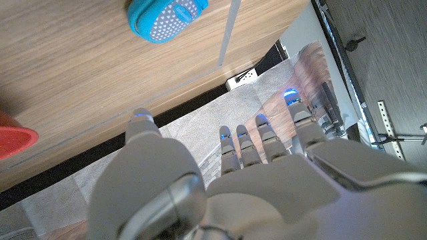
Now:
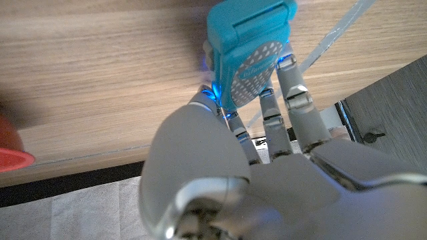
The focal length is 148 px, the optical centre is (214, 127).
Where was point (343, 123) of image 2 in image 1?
[326, 37]
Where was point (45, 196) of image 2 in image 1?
[67, 174]
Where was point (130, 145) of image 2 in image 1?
[117, 112]
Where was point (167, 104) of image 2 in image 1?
[128, 60]
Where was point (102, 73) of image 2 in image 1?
[53, 44]
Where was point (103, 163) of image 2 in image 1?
[101, 136]
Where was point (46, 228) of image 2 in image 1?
[79, 197]
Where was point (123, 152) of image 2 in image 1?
[113, 120]
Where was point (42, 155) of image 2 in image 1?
[43, 140]
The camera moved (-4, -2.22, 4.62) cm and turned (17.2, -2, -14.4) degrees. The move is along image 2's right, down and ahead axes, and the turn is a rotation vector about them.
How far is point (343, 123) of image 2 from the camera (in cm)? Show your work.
Same point in image 1: (326, 37)
Lens distortion: small, but non-square pixels can throw off triangulation
Depth ≈ 152.3 cm
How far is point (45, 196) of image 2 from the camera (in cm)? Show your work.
Same point in image 1: (67, 174)
Lens distortion: small, but non-square pixels can throw off triangulation
Depth ≈ 56.3 cm
